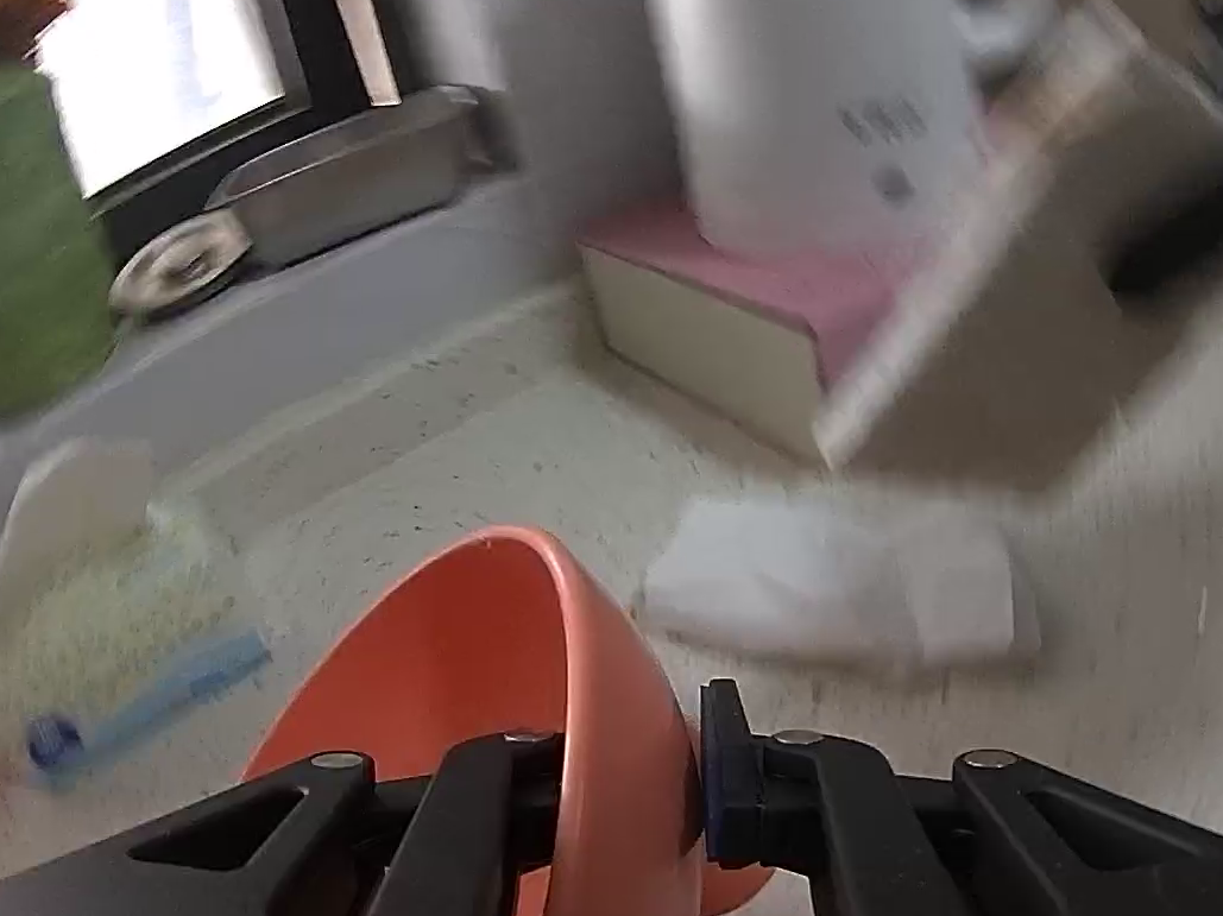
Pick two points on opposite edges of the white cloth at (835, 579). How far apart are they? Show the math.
Real span ≈ 12.1 cm
Opposite edges: (654, 559), (1035, 601)
Span in the image = √((1035 − 654)² + (601 − 559)²) = 383 px
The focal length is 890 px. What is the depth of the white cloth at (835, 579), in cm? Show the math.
Depth = focal length × real span / span in the image = 890 × 12.1 / 383 = 28.1 cm
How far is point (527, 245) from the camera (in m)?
0.425
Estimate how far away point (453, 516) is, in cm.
36.4
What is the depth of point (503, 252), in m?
0.419
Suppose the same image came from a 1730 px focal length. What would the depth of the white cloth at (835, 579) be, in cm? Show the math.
Depth = focal length × real span / span in the image = 1730 × 12.1 / 383 = 54.7 cm
